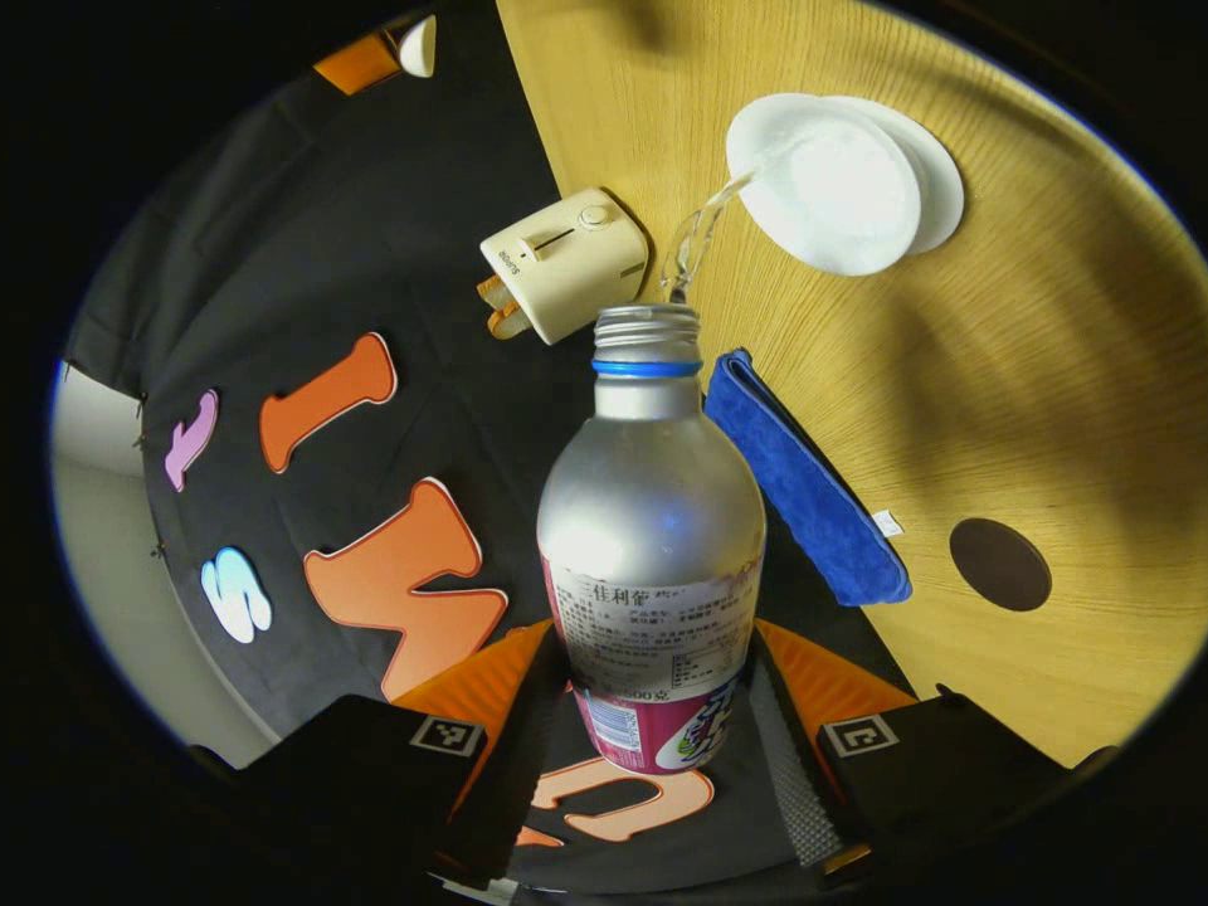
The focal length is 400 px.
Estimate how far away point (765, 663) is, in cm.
10.5
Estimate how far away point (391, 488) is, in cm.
46.7
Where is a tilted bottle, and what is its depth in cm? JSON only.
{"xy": [651, 529], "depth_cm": 8.4}
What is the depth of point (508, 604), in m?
0.432
